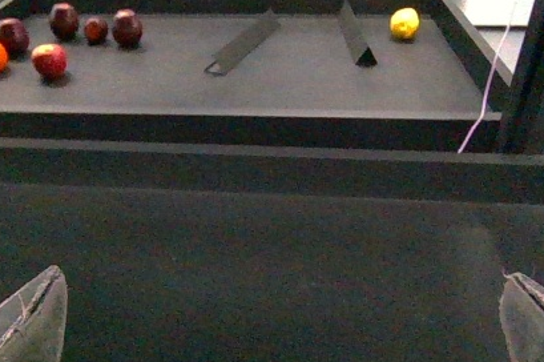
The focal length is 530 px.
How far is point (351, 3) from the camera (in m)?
1.44
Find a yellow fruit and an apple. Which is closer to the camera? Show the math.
Yellow fruit: at (406, 19), depth ≈ 126.2 cm
Apple: at (48, 57), depth ≈ 112.6 cm
Compare the depths: 112.6 < 126.2
Closer: apple
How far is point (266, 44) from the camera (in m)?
1.28
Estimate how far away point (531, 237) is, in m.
0.70
